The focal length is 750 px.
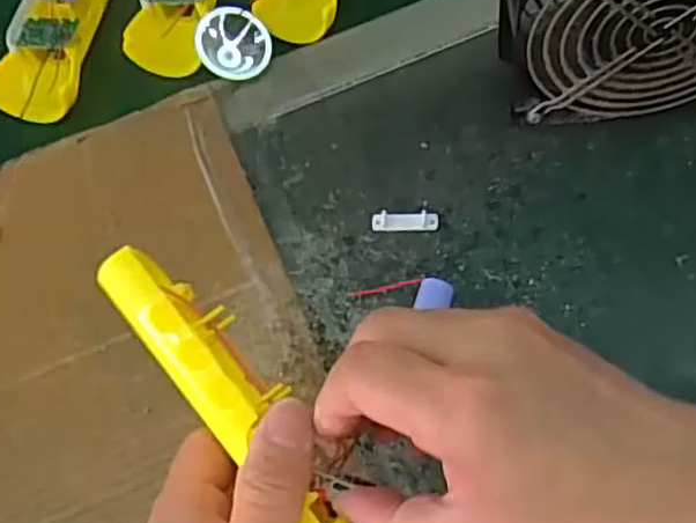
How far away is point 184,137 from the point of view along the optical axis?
0.441m

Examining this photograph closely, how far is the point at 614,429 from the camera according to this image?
0.199m

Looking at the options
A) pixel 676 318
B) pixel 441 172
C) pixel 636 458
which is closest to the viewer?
pixel 636 458

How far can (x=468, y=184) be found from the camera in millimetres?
415

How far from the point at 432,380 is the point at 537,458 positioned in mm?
34

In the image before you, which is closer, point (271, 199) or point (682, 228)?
point (682, 228)

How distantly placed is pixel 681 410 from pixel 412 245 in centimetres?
20.8

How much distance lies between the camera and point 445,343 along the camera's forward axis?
0.215 metres

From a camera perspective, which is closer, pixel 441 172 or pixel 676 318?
pixel 676 318

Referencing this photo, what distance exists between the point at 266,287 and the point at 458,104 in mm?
152

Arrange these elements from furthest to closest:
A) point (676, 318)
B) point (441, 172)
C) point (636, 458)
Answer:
point (441, 172)
point (676, 318)
point (636, 458)

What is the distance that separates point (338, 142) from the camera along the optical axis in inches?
17.21

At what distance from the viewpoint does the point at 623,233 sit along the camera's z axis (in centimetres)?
39.0

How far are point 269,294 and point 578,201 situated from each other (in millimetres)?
174

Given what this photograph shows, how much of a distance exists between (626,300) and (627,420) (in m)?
0.186

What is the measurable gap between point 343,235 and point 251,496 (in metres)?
0.205

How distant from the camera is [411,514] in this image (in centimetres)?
22.3

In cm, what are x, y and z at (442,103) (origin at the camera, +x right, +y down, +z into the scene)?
(5.6, -9.1, 43.4)

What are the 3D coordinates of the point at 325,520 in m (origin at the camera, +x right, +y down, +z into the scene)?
(-0.007, 0.085, 0.246)

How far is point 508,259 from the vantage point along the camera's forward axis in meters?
0.396

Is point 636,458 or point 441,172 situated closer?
point 636,458

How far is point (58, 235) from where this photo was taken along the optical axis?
0.431m

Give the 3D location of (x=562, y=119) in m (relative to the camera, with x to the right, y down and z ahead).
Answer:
(0.122, -0.080, 0.415)
